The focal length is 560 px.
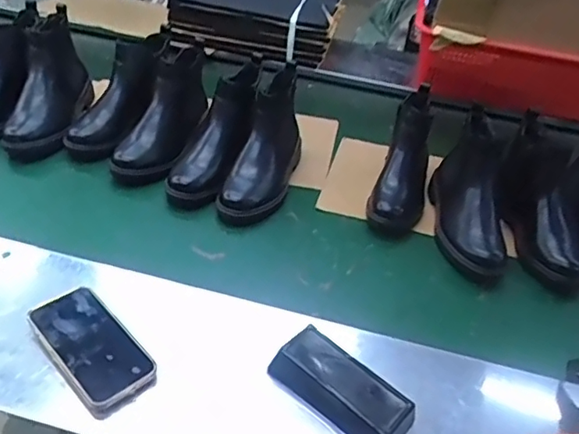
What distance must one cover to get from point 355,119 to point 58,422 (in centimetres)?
91.3

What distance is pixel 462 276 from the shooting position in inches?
32.57

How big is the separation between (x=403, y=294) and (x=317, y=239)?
5.93 inches

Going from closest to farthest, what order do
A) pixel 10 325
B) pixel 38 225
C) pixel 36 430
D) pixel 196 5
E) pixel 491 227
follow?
pixel 36 430, pixel 10 325, pixel 491 227, pixel 38 225, pixel 196 5

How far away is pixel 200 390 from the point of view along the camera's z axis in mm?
687

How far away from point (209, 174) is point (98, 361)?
1.189ft

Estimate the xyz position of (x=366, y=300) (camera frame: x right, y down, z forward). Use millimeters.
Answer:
(107, 117, 784)

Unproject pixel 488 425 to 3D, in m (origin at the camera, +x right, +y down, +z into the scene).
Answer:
(0.219, 0.230, 0.623)

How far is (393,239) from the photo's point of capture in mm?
889

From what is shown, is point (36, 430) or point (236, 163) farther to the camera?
point (236, 163)

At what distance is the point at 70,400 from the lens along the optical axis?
1.976ft

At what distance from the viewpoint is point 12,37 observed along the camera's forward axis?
99.4 cm

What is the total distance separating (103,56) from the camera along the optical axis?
125.0 cm

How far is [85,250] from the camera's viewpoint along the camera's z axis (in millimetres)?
888

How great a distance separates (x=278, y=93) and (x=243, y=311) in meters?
0.387

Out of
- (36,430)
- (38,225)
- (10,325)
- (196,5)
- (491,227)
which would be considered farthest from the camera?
(196,5)

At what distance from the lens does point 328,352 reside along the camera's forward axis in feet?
2.069

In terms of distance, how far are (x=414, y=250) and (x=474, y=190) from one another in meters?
0.130

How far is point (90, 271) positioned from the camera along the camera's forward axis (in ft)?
2.391

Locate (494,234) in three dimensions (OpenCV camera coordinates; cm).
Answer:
(29.7, 2.5, 81.9)

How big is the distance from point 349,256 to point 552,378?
307 mm

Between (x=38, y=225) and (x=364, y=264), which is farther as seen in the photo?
(x=38, y=225)

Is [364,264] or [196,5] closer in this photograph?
[364,264]
